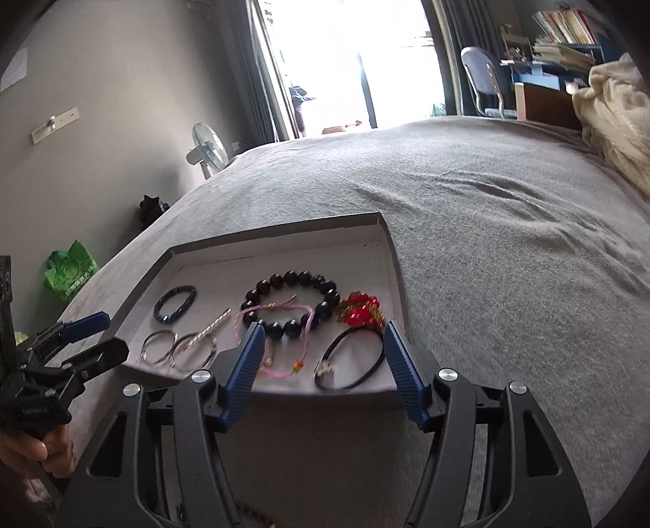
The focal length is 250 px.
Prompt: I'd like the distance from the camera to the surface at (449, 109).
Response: 176.9 cm

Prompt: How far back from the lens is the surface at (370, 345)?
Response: 17.6 cm

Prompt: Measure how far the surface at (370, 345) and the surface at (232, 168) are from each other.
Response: 83.1 cm

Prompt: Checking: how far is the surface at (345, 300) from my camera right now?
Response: 20.9 cm

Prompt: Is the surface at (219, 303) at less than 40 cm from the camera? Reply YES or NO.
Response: YES

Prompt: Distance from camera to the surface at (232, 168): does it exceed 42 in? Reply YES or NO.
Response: NO

